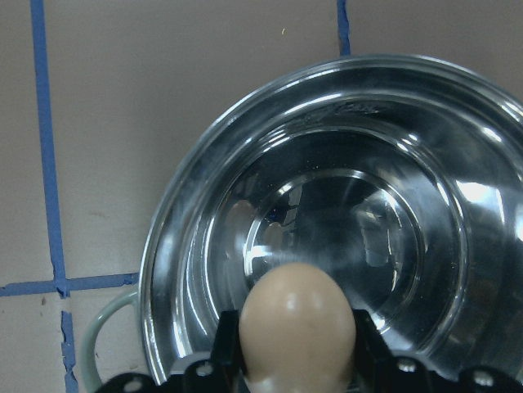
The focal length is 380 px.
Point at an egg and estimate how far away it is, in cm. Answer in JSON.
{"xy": [297, 319], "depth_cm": 13.3}
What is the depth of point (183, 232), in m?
0.183
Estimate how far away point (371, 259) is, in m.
0.286
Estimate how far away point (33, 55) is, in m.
0.295
